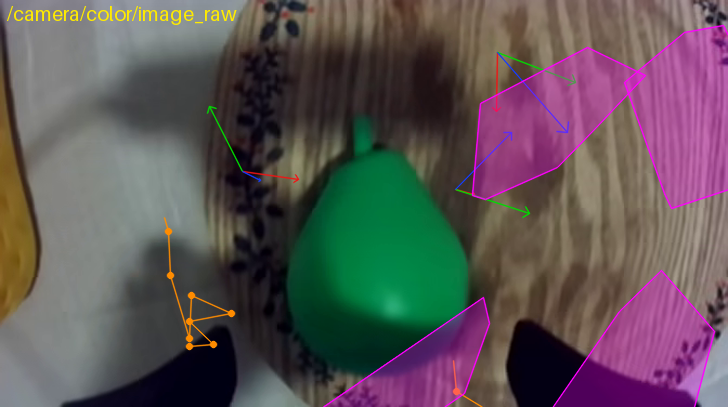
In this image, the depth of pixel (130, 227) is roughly 19.5 cm.
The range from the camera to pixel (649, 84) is 17.3 cm.
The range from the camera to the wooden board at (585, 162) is 18.3 cm.
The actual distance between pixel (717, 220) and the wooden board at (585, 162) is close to 11.1 cm.
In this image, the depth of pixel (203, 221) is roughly 19.6 cm.
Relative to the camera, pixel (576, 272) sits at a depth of 19.5 cm.
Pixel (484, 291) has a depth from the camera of 19.8 cm.
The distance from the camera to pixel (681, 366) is 20.3 cm.
